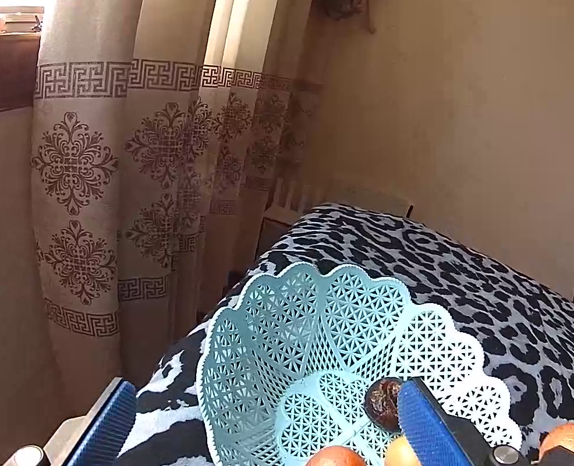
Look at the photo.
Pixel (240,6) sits 0.736 metres from the camera.
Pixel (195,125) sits 0.732 metres from the camera.
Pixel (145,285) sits 0.651 metres from the camera.
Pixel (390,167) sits 1.648 metres from the camera.
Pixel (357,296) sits 0.271 metres from the camera.
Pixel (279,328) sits 0.238 metres from the camera.
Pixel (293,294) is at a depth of 0.248 metres.
